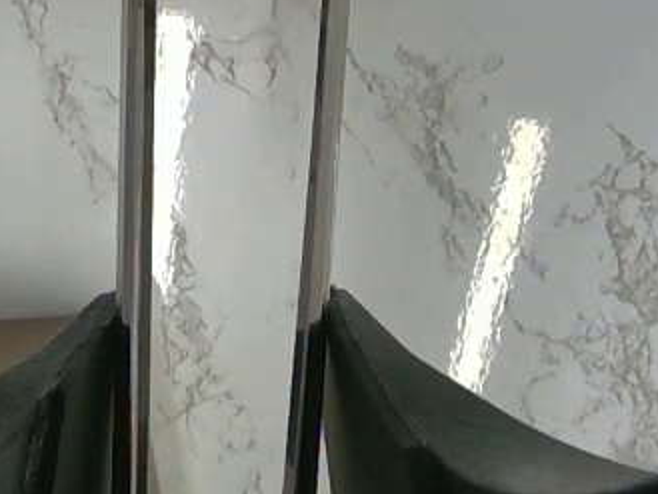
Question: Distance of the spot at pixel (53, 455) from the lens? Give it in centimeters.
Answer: Relative to the camera, the spot at pixel (53, 455) sits at a depth of 8.2 centimeters.

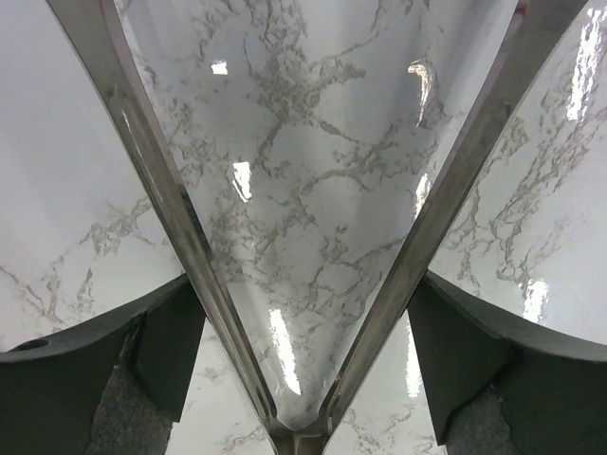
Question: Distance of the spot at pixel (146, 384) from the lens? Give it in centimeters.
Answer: Relative to the camera, the spot at pixel (146, 384) sits at a depth of 9.3 centimeters.

